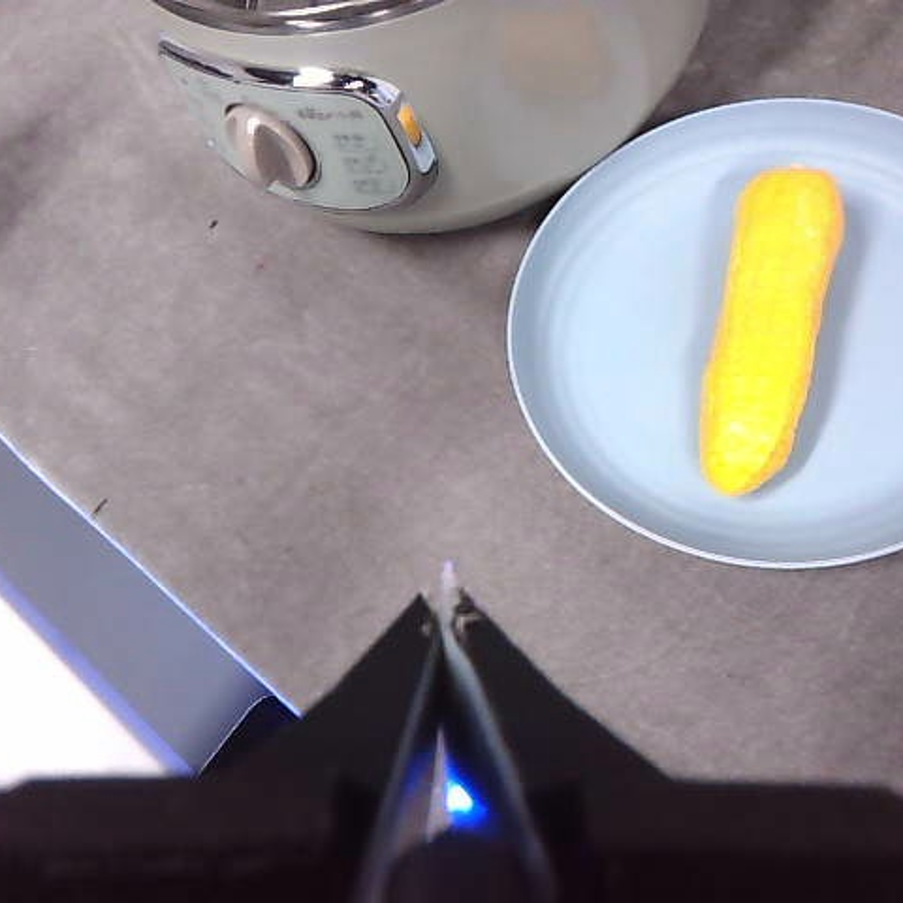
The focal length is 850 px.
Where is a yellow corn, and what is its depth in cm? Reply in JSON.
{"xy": [791, 207], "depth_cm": 32.0}
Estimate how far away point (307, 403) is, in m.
0.39
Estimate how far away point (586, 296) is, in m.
0.37
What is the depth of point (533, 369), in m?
0.35
